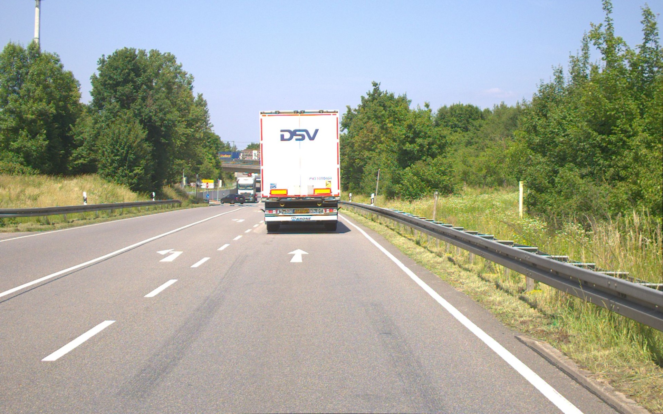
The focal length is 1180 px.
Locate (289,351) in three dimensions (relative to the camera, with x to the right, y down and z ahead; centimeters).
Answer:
(-36, 136, 1090)

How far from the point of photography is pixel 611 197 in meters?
25.4

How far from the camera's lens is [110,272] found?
20.4 metres

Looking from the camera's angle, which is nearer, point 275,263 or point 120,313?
point 120,313

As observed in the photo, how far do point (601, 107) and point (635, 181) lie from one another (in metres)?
3.05

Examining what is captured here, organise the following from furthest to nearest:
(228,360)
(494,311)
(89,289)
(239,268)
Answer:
(239,268) > (89,289) > (494,311) > (228,360)

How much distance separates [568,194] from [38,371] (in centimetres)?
2142

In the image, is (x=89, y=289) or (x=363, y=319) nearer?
(x=363, y=319)

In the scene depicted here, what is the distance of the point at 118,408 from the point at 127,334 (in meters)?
3.99

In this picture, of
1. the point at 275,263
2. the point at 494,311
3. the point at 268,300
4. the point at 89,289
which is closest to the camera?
the point at 494,311

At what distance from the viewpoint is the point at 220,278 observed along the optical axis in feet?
62.6

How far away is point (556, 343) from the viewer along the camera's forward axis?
35.9 ft

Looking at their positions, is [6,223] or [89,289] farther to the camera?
[6,223]

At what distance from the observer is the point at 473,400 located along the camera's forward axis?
8522 millimetres

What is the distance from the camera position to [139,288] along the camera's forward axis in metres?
17.2

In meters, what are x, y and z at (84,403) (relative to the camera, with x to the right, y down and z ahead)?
(-1.71, 1.40, 8.29)

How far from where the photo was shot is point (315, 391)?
28.5 feet

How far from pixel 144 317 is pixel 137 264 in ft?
29.6

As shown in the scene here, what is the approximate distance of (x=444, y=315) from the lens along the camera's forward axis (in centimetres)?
1400

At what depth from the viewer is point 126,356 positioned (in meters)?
10.6

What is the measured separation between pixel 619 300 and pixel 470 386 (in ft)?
6.84

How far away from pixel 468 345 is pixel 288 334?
1999mm

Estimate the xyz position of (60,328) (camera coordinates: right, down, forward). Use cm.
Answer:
(-282, 131, 1241)
